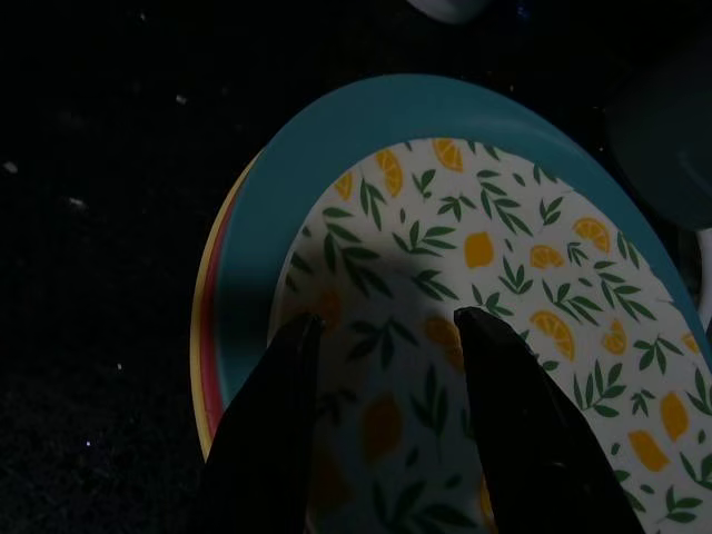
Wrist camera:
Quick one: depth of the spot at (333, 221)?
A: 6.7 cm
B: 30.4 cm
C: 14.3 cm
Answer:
C
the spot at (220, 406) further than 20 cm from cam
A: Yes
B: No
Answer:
B
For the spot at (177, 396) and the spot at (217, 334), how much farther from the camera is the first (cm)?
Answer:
2.6 cm
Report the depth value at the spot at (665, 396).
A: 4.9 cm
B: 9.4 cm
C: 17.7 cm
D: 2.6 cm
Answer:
C
